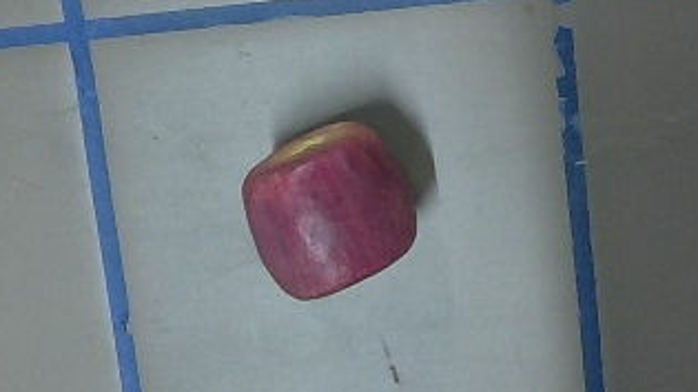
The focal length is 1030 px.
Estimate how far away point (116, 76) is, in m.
0.514
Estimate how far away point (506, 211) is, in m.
0.517
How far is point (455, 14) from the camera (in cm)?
50.2
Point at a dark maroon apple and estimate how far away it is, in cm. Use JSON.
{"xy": [329, 200], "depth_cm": 44.9}
